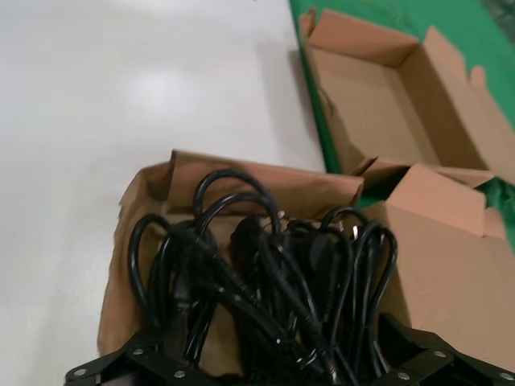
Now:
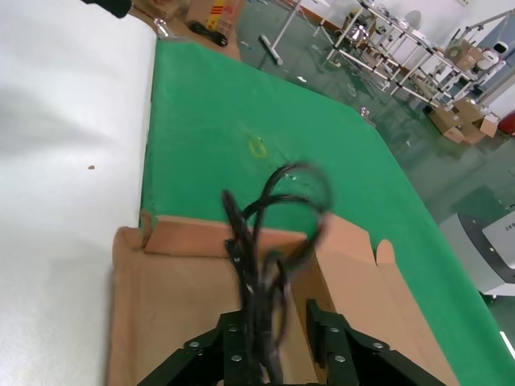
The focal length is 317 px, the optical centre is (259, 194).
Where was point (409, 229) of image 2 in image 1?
[501, 69]
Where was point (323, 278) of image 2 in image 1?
[433, 65]
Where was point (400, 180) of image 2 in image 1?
[494, 32]
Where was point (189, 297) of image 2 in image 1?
[338, 73]
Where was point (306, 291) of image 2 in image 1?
[417, 80]
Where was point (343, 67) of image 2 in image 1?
out of view
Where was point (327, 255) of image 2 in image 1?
[433, 57]
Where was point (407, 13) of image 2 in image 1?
out of view
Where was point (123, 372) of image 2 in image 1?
[322, 81]
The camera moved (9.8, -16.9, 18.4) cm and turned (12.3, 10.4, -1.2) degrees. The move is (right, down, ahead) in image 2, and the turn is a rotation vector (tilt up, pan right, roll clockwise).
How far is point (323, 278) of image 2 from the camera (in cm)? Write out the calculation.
Match in image 1: (433, 65)
Lens distortion: small
Without the rotation = (433, 65) rotated by (-12.3, -10.4, 1.2) degrees = (358, 148)
Disparity in y = 148 − 278 = -130 px
Pixels from centre = 148 − 194 = -46 px
Depth = (focal length × move down − pixels from centre × move ahead) ÷ disparity = (317 × (-16.9) − (-46) × 18.4) ÷ (-130) = (-5357.3 − (-846.4)) ÷ (-130) = -4510.9 ÷ (-130) = 34.7 cm
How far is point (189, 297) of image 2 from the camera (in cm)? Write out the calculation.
Match in image 1: (338, 73)
Lens distortion: small
Without the rotation = (338, 73) rotated by (-12.3, -10.4, 1.2) degrees = (278, 149)
Disparity in y = 149 − 297 = -148 px
Pixels from centre = 149 − 194 = -45 px
Depth = (focal length × move down − pixels from centre × move ahead) ÷ disparity = (317 × (-16.9) − (-45) × 18.4) ÷ (-148) = (-5357.3 − (-828)) ÷ (-148) = -4529.3 ÷ (-148) = 30.6 cm
